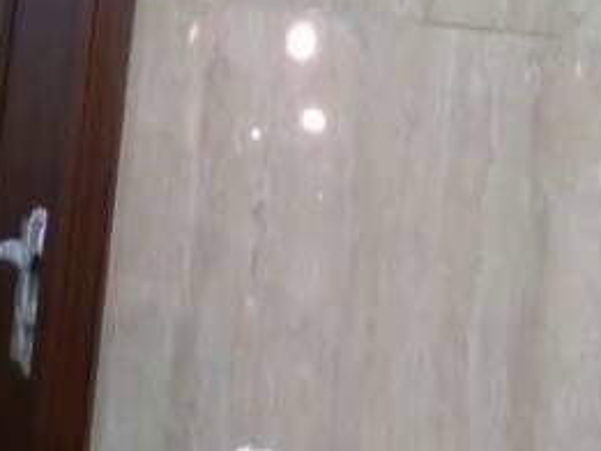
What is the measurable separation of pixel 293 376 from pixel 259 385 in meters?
0.035

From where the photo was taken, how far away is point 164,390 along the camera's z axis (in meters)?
0.733

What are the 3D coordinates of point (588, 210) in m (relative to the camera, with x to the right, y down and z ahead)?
(0.273, -0.010, 0.746)

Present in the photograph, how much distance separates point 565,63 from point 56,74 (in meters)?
0.564

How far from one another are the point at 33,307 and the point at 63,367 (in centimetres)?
14.6

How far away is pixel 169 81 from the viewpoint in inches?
30.52

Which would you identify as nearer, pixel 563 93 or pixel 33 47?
pixel 563 93

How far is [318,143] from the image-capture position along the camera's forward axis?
0.761m

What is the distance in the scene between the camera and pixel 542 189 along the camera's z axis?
749 mm

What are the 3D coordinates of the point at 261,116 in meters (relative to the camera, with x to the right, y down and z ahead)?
(-0.041, -0.084, 0.767)

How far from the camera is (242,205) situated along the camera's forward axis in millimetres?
755

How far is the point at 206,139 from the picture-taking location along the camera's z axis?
76.6cm

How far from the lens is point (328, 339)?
735 mm

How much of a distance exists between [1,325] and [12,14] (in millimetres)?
288

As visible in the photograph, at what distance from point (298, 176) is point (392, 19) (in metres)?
0.153

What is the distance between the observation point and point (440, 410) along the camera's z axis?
0.723 meters

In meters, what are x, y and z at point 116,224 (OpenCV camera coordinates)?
(-0.191, -0.001, 0.756)

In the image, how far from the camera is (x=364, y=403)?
726mm

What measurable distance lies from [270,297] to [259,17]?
0.220 m

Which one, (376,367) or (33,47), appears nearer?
(376,367)

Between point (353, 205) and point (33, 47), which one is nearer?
point (353, 205)
